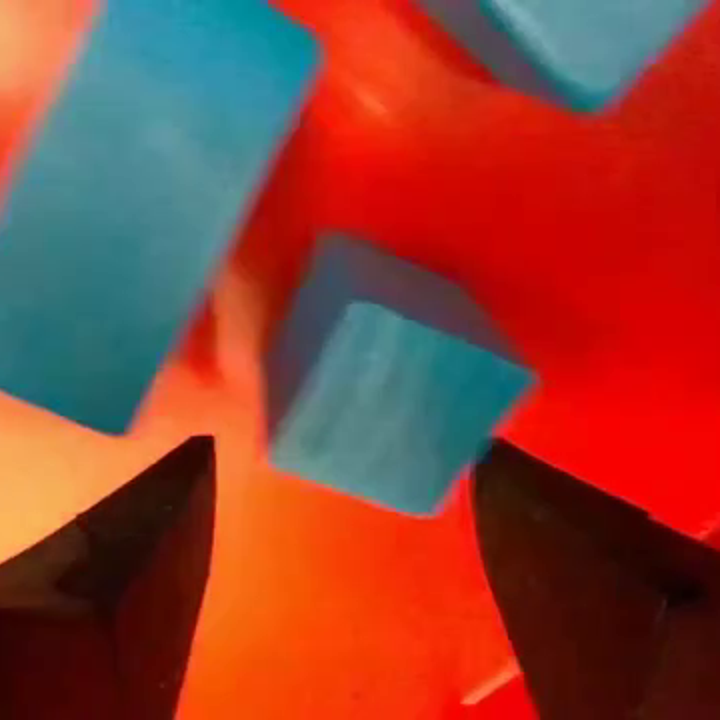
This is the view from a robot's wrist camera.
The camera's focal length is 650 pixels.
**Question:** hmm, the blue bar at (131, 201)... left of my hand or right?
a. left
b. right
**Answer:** a

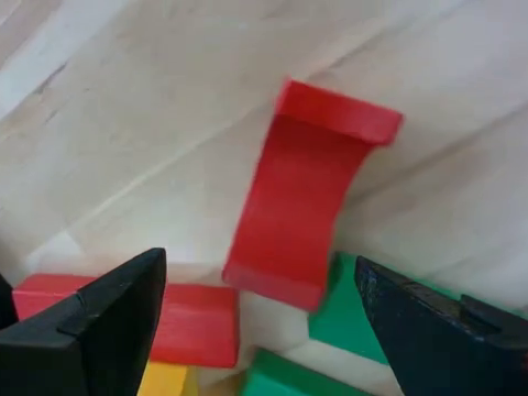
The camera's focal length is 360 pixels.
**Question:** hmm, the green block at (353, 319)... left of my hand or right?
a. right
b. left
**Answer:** a

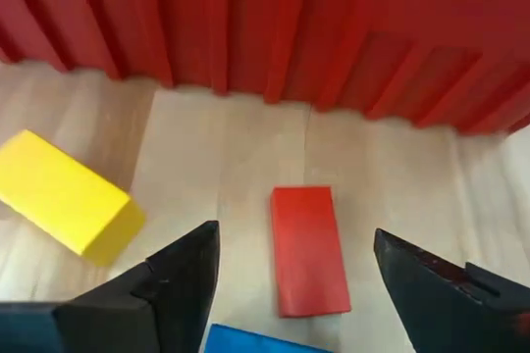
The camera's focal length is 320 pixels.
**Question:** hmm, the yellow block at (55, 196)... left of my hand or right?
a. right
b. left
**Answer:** b

